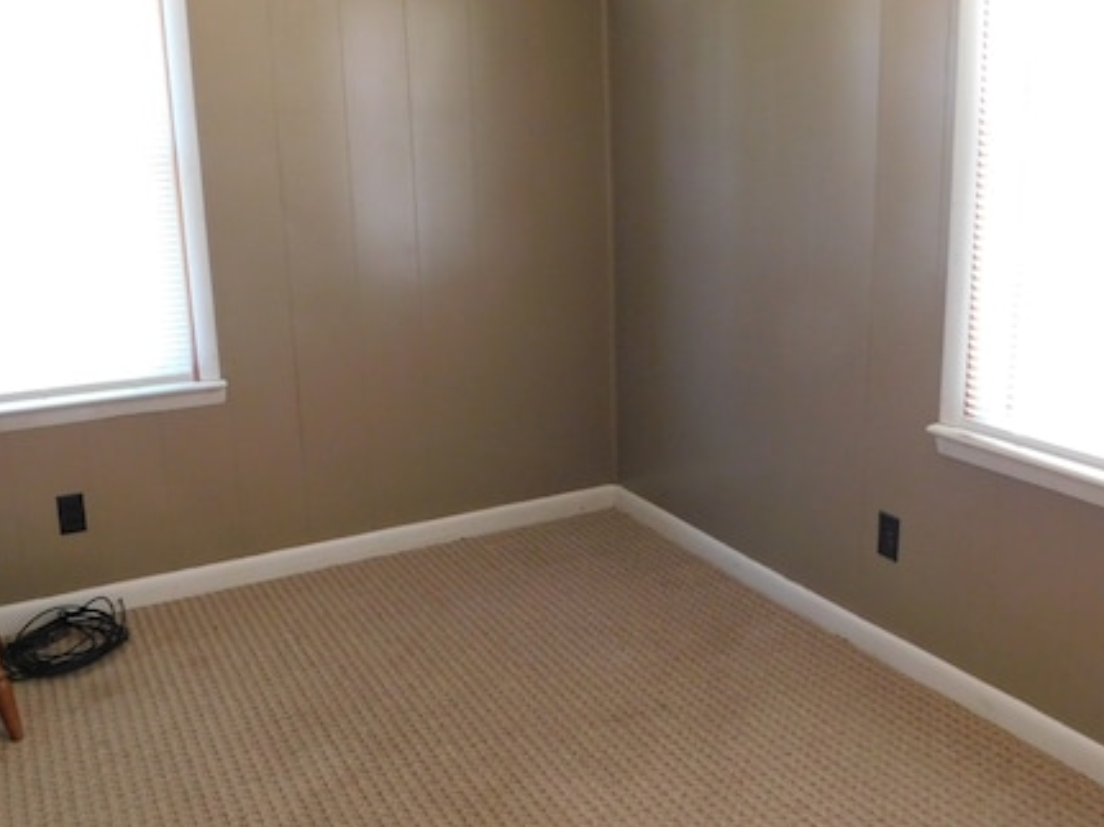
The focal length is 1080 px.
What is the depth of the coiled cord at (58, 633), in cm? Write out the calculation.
Edge pixels: (1, 655), (128, 625)
Actual size ≈ 35.1 cm
Apparent size = √((128 - 1)² + (655 - 625)²) = 130 px
Distance = focal length · actual size / apparent size = 1080 · 35.1 / 130 = 291.6 cm
